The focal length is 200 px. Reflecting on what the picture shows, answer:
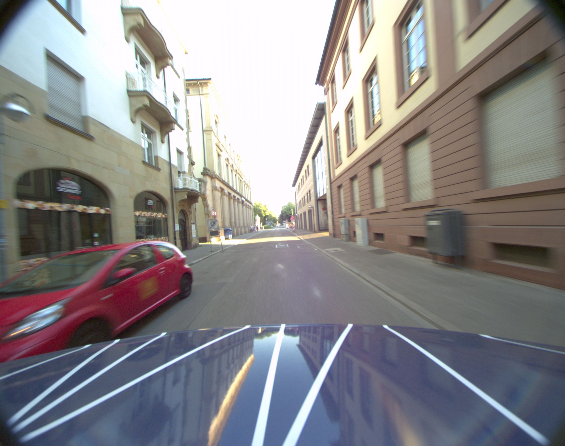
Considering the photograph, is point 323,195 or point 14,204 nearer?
point 14,204

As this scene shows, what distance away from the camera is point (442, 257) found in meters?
5.04

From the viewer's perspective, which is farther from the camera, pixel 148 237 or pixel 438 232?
pixel 148 237

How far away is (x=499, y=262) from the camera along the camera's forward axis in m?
4.33

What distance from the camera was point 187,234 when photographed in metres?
14.9

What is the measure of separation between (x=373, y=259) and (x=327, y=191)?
11814 mm

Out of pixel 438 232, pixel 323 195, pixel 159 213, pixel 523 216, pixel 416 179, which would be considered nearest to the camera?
pixel 523 216

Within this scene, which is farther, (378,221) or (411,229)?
(378,221)

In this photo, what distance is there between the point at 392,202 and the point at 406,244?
1.79 m

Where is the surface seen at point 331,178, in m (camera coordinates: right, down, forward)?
(4.05, -3.93, 16.65)

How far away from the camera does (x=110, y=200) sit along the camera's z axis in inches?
315

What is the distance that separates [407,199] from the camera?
23.5 feet

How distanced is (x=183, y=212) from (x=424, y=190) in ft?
47.0

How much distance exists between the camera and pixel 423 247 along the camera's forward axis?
664cm

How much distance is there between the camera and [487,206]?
14.4 feet

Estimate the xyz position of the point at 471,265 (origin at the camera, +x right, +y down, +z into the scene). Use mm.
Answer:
(4531, 967, 4791)

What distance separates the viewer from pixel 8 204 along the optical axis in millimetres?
4962

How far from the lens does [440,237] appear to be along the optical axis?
16.5 ft

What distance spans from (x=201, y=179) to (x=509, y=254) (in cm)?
1926

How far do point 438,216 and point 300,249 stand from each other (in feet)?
26.0

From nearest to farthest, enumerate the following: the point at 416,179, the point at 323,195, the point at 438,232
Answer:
the point at 438,232, the point at 416,179, the point at 323,195

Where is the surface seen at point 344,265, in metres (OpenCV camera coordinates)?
(2.27, 1.48, 7.34)

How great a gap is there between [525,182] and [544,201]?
67 centimetres
